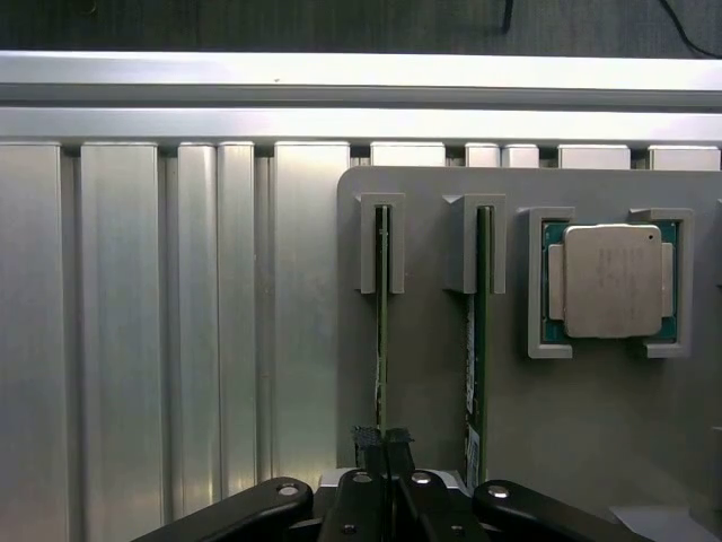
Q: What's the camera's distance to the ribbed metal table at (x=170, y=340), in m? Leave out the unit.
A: 0.186
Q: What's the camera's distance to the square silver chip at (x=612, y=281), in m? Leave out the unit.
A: 0.167
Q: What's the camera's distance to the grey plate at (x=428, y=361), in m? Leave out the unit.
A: 0.178
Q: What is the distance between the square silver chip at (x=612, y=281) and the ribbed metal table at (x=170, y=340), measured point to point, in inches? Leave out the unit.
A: 7.0
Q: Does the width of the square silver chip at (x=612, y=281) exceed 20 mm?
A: Yep
